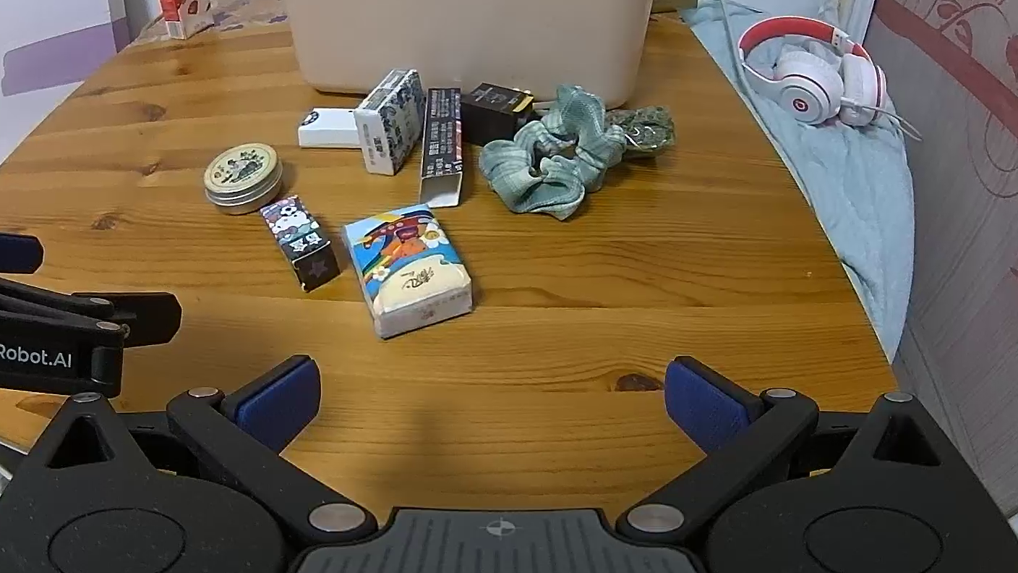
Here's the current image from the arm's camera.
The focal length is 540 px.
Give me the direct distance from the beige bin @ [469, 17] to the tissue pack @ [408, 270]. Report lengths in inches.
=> 7.7 inches
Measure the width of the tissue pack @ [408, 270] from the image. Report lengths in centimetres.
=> 4.8 centimetres
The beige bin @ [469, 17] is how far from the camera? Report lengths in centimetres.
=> 35.0 centimetres
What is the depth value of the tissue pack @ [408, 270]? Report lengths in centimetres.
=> 25.0 centimetres
